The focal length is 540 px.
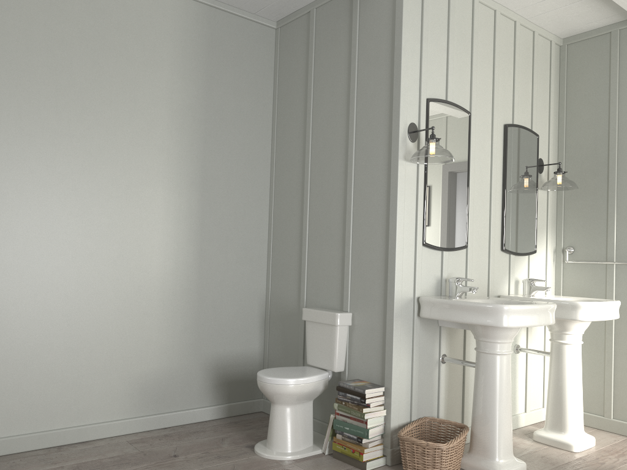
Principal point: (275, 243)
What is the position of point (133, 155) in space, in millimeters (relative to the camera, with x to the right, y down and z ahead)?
(-854, -529, 3261)

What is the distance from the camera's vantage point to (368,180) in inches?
122

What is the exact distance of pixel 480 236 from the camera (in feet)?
11.1

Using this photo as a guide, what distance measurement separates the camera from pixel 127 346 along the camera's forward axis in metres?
3.23

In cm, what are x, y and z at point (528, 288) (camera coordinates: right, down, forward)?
(167, 30, 357)

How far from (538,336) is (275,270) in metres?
1.91

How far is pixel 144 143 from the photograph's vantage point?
3302 mm

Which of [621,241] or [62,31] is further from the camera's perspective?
[621,241]

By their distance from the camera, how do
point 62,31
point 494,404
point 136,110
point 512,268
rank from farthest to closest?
point 512,268, point 136,110, point 62,31, point 494,404

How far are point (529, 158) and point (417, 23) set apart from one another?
133 cm

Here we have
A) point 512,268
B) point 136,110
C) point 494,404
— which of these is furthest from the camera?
point 512,268

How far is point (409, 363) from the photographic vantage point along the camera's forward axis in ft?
9.79

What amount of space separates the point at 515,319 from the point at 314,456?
129 centimetres

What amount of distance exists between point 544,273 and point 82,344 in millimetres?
3138

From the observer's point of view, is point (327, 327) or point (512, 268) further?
point (512, 268)

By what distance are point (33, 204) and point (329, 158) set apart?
1.74 m

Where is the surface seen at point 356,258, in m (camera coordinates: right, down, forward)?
(0.47, 0.09, 3.15)

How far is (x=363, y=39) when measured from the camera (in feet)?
10.5

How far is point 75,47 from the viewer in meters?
3.06

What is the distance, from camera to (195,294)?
351 cm

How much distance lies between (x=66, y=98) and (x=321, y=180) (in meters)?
1.57

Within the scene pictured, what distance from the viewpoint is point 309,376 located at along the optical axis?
2.99 meters

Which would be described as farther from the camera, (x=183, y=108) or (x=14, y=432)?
(x=183, y=108)
